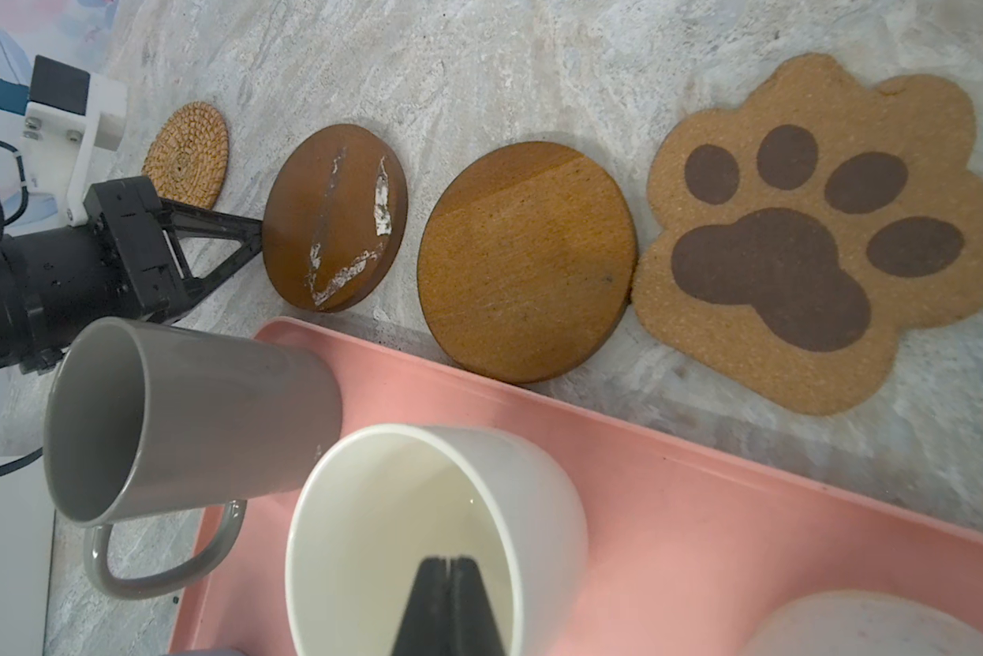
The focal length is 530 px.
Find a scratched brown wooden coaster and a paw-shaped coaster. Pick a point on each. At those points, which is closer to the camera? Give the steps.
Scratched brown wooden coaster: at (334, 216), depth ≈ 31.8 cm
Paw-shaped coaster: at (827, 240), depth ≈ 19.3 cm
Depths: 19.3 < 31.8
Closer to the camera: paw-shaped coaster
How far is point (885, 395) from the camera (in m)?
0.182
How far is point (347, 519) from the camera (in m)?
0.185
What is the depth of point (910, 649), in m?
0.119
